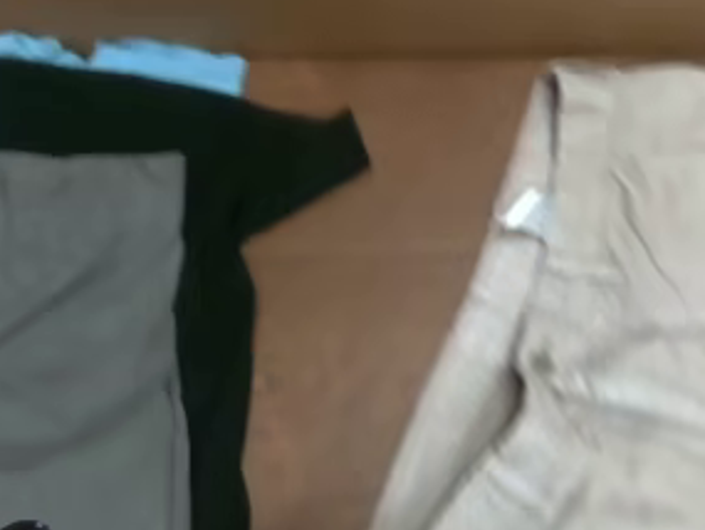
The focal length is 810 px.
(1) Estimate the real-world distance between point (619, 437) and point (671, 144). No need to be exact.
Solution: 9 in.
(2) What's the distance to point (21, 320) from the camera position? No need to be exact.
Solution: 22 in.
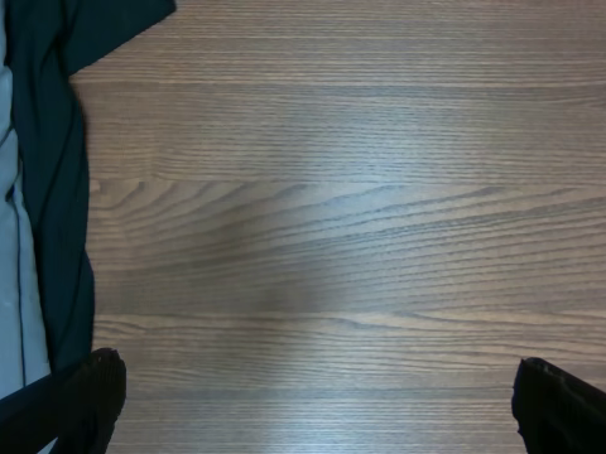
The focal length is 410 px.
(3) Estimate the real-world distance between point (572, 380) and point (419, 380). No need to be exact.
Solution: 13 in.
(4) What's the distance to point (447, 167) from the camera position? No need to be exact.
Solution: 15 in.
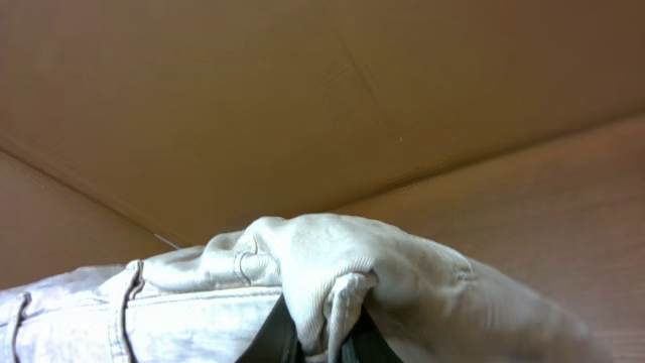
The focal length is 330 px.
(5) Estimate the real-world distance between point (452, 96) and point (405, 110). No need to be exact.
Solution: 4 in.
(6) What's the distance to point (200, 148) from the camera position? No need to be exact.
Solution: 31 in.
